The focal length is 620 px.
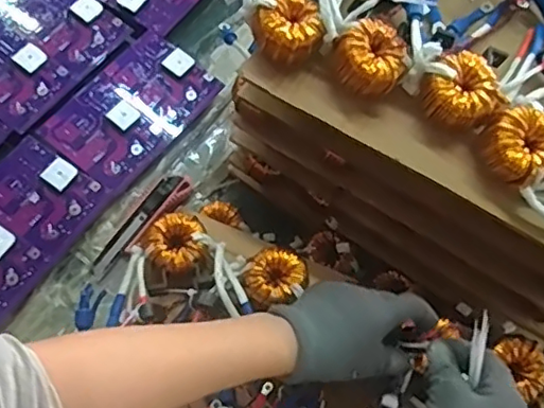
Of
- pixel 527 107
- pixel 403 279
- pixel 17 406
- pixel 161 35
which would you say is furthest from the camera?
pixel 161 35

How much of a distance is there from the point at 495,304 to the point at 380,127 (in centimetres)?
23.4

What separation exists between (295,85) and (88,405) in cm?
31.0

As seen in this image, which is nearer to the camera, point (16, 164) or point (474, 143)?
point (474, 143)

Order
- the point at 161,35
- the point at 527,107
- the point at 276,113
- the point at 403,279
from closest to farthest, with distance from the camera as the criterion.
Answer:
the point at 527,107
the point at 276,113
the point at 403,279
the point at 161,35

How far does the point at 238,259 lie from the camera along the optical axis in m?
0.61

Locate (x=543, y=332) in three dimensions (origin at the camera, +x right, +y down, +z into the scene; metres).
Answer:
(0.277, 0.131, 0.632)

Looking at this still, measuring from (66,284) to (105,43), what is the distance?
31.0 centimetres

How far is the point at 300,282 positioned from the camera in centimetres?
58.6

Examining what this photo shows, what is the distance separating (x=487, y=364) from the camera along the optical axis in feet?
1.55

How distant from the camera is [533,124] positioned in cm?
50.1

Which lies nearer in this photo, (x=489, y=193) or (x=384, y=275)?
(x=489, y=193)

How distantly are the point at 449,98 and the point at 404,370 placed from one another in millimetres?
237

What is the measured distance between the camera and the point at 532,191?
1.619 ft

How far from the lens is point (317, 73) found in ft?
1.80

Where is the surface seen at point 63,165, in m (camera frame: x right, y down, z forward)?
(-0.237, -0.043, 0.705)

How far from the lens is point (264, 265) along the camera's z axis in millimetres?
595

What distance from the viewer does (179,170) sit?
30.10 inches

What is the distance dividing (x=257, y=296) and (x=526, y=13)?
359 millimetres

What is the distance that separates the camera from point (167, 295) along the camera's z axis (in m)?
0.60

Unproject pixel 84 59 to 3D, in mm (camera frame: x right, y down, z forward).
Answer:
(-234, -179, 777)

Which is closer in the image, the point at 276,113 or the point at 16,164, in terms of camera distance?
the point at 276,113

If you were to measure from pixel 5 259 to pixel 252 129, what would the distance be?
0.985 ft
